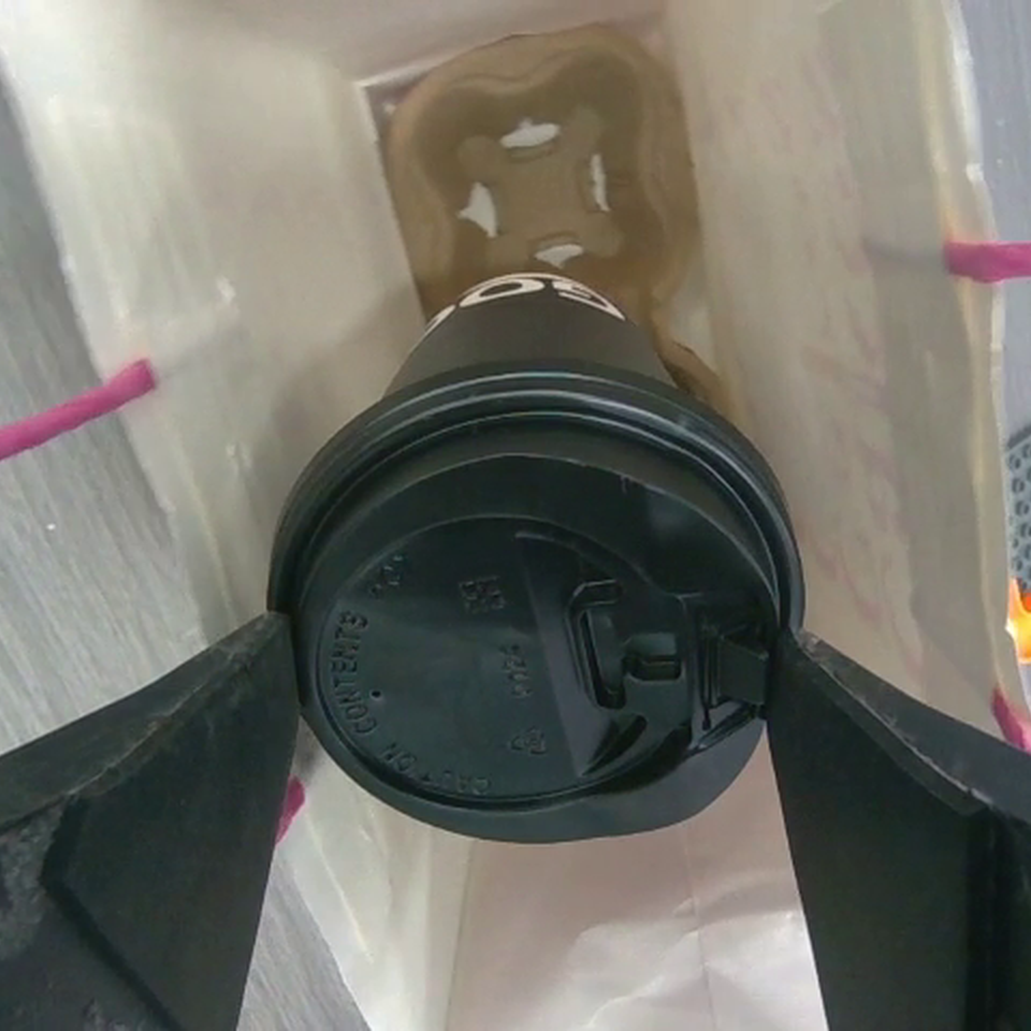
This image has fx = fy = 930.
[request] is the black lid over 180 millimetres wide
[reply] No
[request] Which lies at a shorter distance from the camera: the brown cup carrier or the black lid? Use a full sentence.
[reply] Between the brown cup carrier and the black lid, the one more in the foreground is the black lid.
